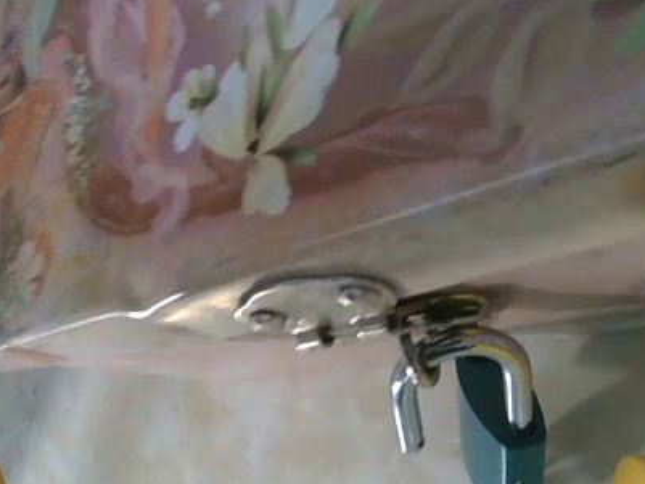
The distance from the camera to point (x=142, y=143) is 100 mm.
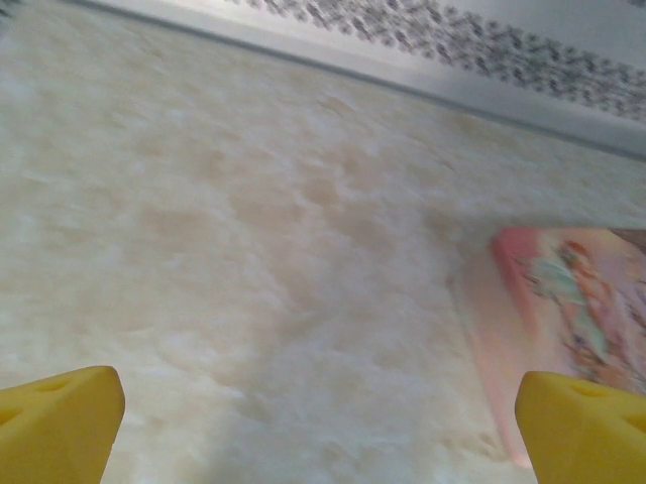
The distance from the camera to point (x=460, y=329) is 367 mm.
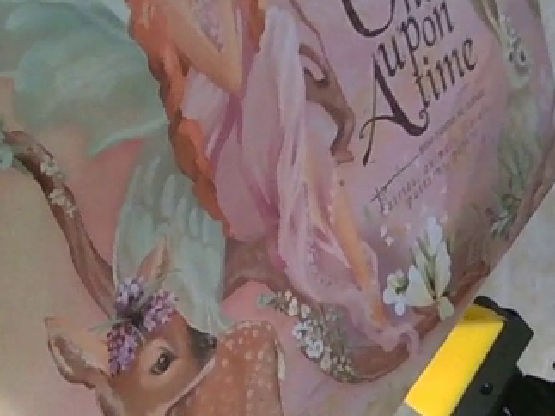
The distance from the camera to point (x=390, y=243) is 190 mm.
